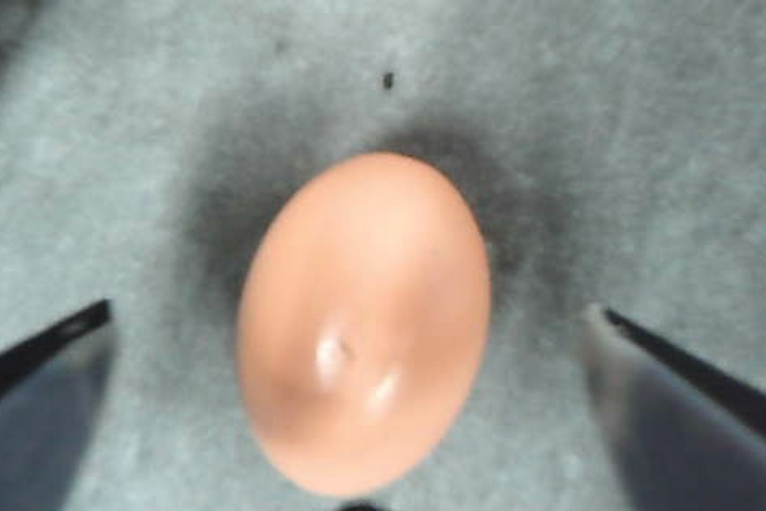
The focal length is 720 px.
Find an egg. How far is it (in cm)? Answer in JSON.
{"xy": [363, 316], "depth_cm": 11.7}
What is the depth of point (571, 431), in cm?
14.7
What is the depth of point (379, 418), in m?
0.118
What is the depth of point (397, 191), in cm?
12.3
